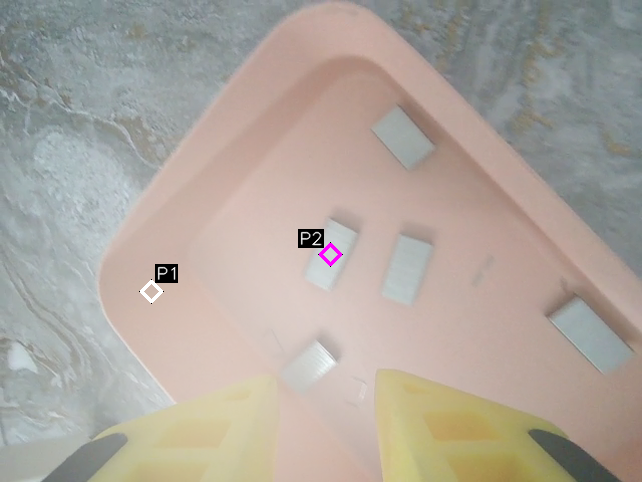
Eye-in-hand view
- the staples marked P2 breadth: 1.2 centimetres
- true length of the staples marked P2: 2.6 centimetres
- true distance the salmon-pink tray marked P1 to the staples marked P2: 7.2 centimetres
